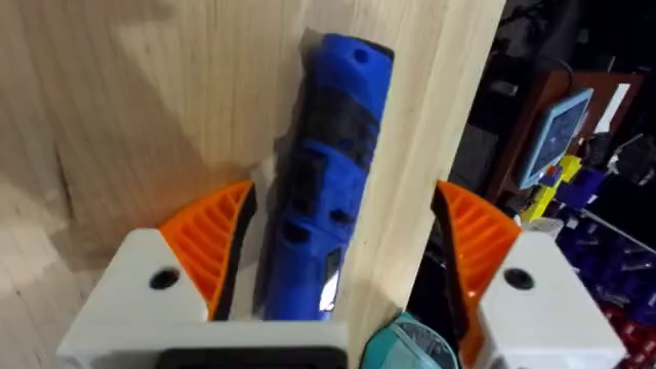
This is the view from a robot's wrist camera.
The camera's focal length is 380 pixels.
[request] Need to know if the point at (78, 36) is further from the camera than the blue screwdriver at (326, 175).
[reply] No.
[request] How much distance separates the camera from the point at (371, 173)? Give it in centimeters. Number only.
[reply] 28.5
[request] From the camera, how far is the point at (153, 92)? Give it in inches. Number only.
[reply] 5.7
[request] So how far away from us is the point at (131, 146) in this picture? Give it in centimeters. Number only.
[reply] 14.7
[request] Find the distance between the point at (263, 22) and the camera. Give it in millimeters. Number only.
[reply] 163
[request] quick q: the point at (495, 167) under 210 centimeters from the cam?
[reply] Yes.
